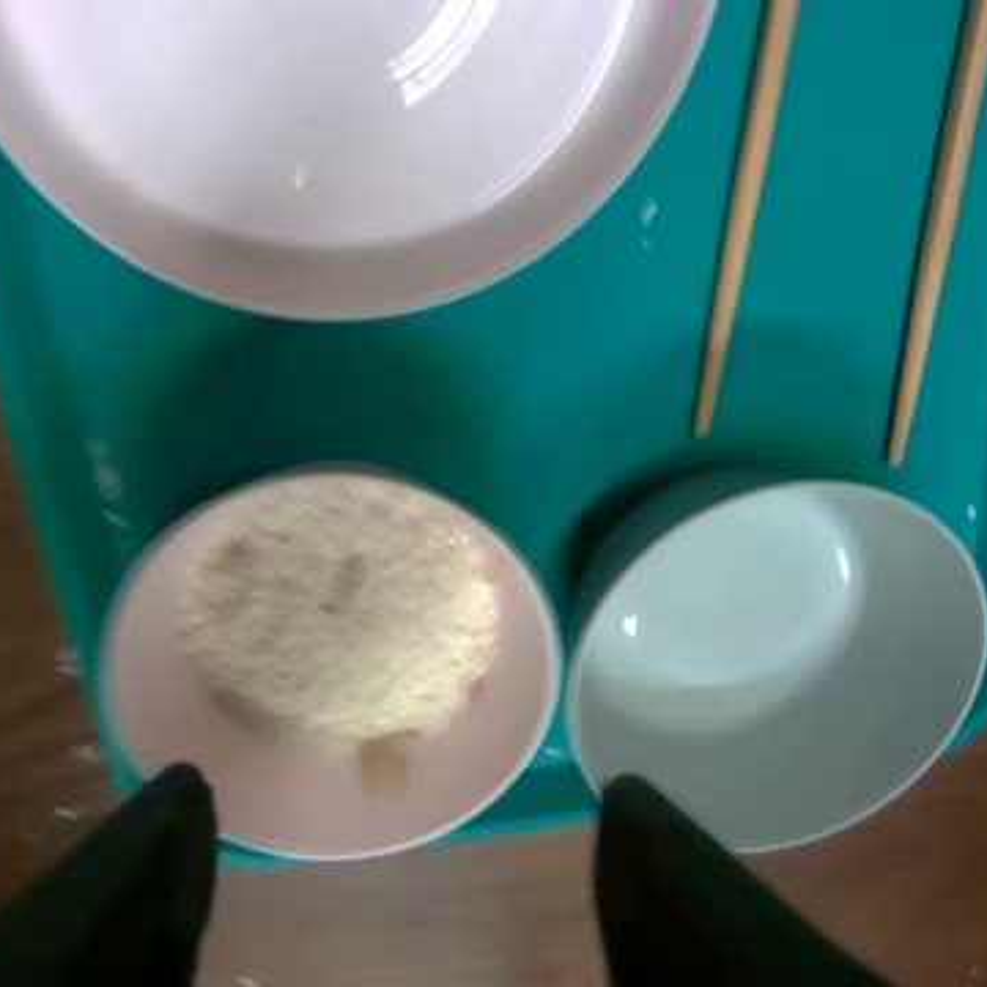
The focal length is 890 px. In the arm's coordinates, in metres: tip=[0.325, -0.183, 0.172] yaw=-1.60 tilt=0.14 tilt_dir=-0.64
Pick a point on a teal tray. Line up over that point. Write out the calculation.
Teal tray: at (519, 393)
Where the gripper would land: (360, 408)
Offset right in the picture ≈ 0.047 m
Offset up in the picture ≈ 0.004 m
Picture right, in the arm's axes = (cos(yaw), sin(yaw)) = (cos(-1.60), sin(-1.60)) = (-0.029, -1.000)
Picture up, in the arm's axes = (-sin(yaw), cos(yaw)) = (1.000, -0.029)
Move = offset right * picture right + offset up * picture up = 0.047 * (-0.029, -1.000) + 0.004 * (1.000, -0.029) = (0.003, -0.047) m
New position = tip + move = (0.325, -0.183) + (0.003, -0.047) = (0.328, -0.230) m
Distance to move = sqrt(0.003^2 + (-0.047)^2) = 0.047 m
Lined up already (within 0.02 m)? 0.047 >= 0.02, so no
